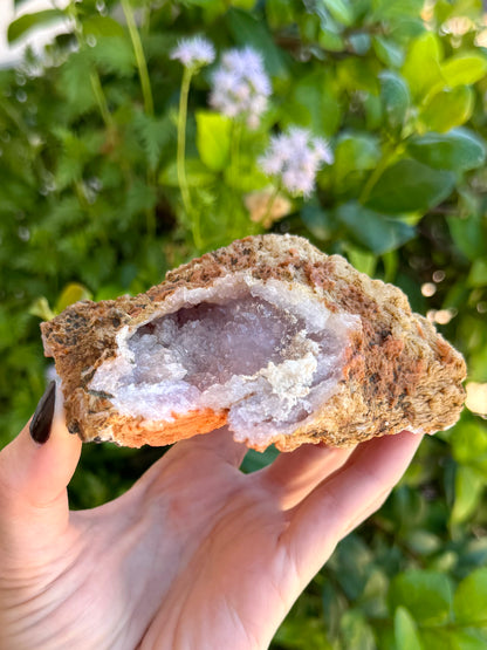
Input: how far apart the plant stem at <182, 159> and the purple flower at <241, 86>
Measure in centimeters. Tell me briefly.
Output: About 5.2 cm, straight-line.
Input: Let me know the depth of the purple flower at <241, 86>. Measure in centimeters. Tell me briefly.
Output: 48.0 cm from the camera.
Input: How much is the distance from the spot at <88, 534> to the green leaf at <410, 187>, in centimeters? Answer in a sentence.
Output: The distance is about 25.4 cm.
